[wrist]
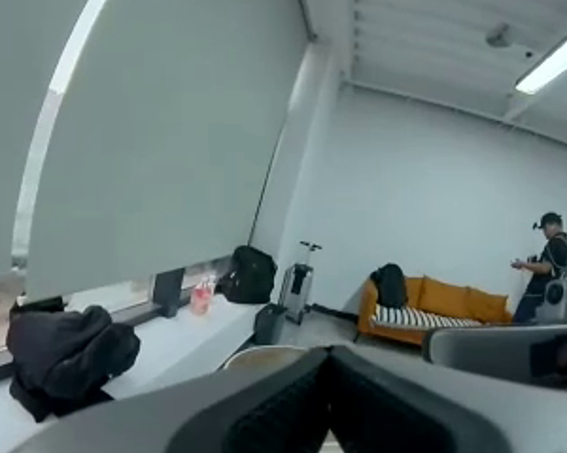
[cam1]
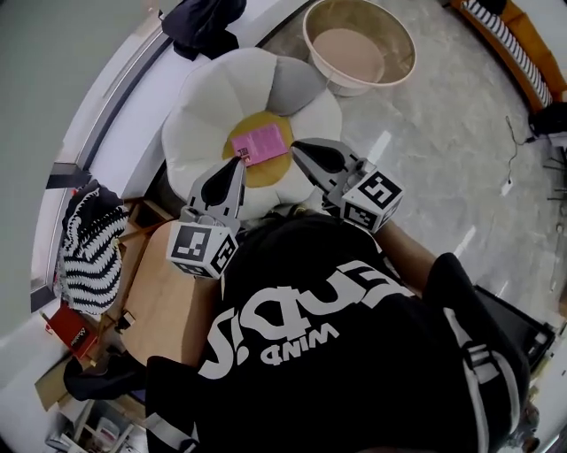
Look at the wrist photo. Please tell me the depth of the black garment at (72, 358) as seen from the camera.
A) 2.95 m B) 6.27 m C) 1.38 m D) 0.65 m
D

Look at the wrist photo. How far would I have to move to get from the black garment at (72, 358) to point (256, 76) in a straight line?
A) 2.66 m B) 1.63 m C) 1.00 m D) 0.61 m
B

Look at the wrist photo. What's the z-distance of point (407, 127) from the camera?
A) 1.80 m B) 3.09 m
B

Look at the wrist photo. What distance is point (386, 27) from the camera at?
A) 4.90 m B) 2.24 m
B

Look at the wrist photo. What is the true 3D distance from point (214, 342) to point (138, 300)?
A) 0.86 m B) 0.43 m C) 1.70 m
B

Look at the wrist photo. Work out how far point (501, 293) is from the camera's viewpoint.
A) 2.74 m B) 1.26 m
A

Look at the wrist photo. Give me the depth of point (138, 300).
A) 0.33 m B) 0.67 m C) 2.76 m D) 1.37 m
D

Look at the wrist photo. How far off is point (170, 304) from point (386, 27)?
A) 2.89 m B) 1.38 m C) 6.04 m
A

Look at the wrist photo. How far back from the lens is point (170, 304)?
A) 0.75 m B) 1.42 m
B

